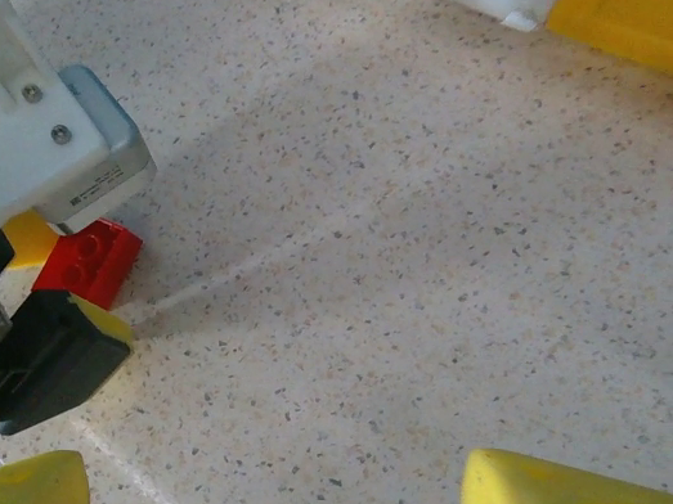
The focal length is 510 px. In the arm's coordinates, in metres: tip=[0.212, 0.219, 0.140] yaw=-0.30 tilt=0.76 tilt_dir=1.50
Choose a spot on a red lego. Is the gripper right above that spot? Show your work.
Red lego: pixel (90, 261)
Going straight down, the gripper lands at: (337, 450)
Error right in the picture ≈ -0.111 m
Error up in the picture ≈ 0.087 m
Picture right, in the arm's axes = (cos(yaw), sin(yaw)) = (cos(-0.30), sin(-0.30)) = (0.955, -0.296)
Picture up, in the arm's axes = (-sin(yaw), cos(yaw)) = (0.296, 0.955)
Move = error right × picture right + error up × picture up = -0.111 × (0.955, -0.296) + 0.087 × (0.296, 0.955) = (-0.080, 0.116) m
Goal = tip + move = (0.212, 0.219) + (-0.080, 0.116) = (0.132, 0.335) m
Length of the move = √((-0.080)² + 0.116²) = 0.141 m
Lined up (within 0.02 m)? 0.141 ≥ 0.02, so no
